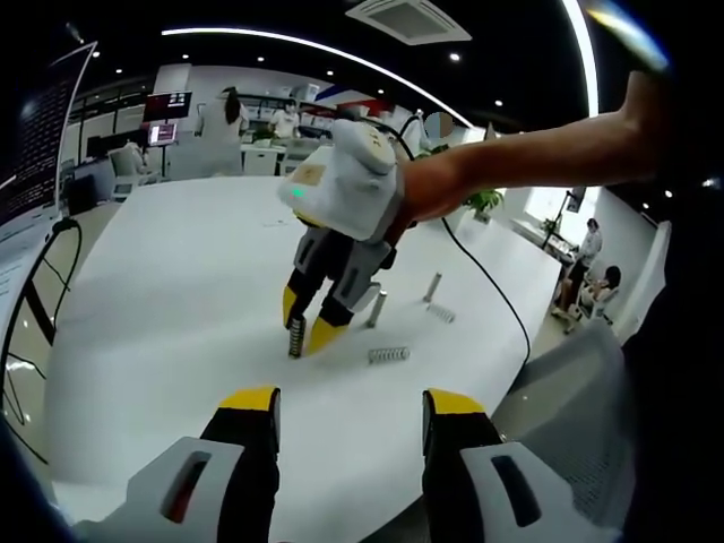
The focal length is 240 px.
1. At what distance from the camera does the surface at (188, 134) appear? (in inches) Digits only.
81.4
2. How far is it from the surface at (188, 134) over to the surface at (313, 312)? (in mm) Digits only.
3333
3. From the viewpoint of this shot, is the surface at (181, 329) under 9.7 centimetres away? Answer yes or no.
No
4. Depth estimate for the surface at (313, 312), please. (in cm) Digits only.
33.2
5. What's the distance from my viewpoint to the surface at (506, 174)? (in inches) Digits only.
6.7
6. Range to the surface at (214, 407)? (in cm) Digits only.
17.8
